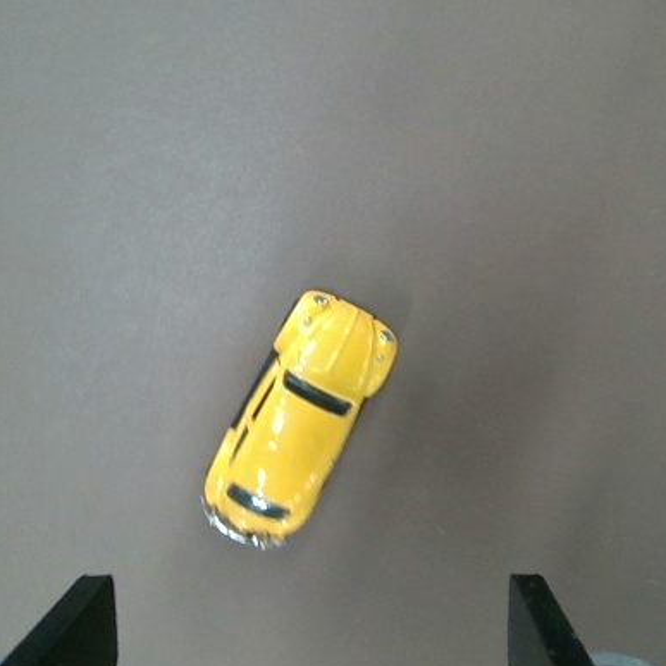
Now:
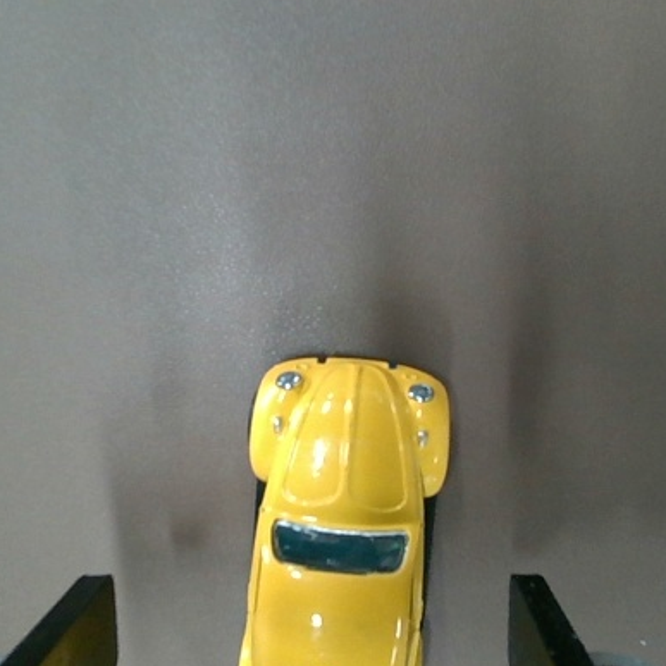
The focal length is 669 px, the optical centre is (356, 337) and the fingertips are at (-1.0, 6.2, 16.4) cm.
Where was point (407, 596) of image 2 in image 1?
[341, 433]
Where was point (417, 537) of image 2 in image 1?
[355, 408]
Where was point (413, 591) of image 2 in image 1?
[344, 434]
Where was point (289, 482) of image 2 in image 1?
[302, 353]
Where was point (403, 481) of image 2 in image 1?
[360, 377]
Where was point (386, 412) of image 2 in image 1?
[365, 339]
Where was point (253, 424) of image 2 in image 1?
[290, 317]
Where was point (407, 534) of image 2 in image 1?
[352, 403]
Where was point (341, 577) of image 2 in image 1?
[314, 408]
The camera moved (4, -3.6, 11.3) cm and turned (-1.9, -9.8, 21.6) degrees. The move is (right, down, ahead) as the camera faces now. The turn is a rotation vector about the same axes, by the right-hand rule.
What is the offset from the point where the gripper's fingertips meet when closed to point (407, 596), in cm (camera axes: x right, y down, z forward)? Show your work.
In image 1: (341, 433)
Lens distortion: small
With the camera's turn undone = (341, 433) rotated by (1.9, 9.8, -21.6) degrees = (486, 389)
Disparity in y = 389 - 596 = -207 px
Pixels from centre = 389 - 337 = 52 px
Depth = (focal length × move down - pixels from centre × move ahead) / disparity = (669 × (-3.6) - 52 × 11.3) / (-207) = (-2408.4 - 587.6) / (-207) = -2996 / (-207) = 14.5 cm
Right of the camera = (x - centre x) × depth / focal length = (407 - 356) × 14.5 / 669 = 1.1 cm
Down from the camera = (y - centre y) × depth / focal length = (596 - 337) × 14.5 / 669 = 5.6 cm
From the fingertips = (right, down, depth) - fingertips = (1.1, 5.6, 14.5) - (-1.0, 6.2, 16.4) = (2.1, -0.6, -1.9) cm
Between the fingers? maybe
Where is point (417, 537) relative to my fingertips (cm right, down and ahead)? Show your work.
In image 1: (355, 408)
Lens distortion: small
With the camera's turn undone = (355, 408) rotated by (1.9, 9.8, -21.6) degrees = (490, 361)
Disparity in y = 361 - 537 = -176 px
Pixels from centre = 361 - 337 = 24 px
Depth = (focal length × move down - pixels from centre × move ahead) / disparity = (669 × (-3.6) - 24 × 11.3) / (-176) = (-2408.4 - 271.2) / (-176) = -2679.6 / (-176) = 15.2 cm
Right of the camera = (x - centre x) × depth / focal length = (417 - 356) × 15.2 / 669 = 1.4 cm
Down from the camera = (y - centre y) × depth / focal length = (537 - 337) × 15.2 / 669 = 4.5 cm
From the fingertips = (right, down, depth) - fingertips = (1.4, 4.5, 15.2) - (-1.0, 6.2, 16.4) = (2.4, -1.7, -1.2) cm
Between the fingers? maybe
